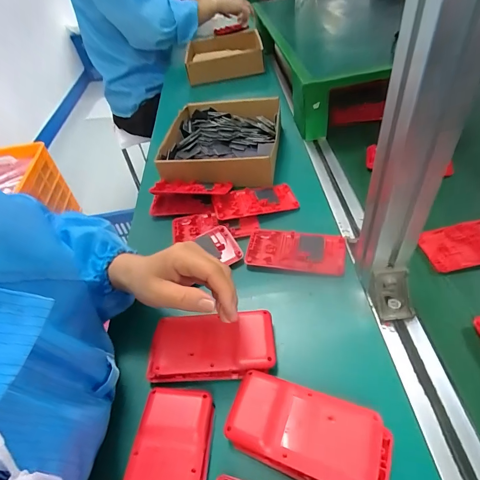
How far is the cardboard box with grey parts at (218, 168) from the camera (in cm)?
57.7
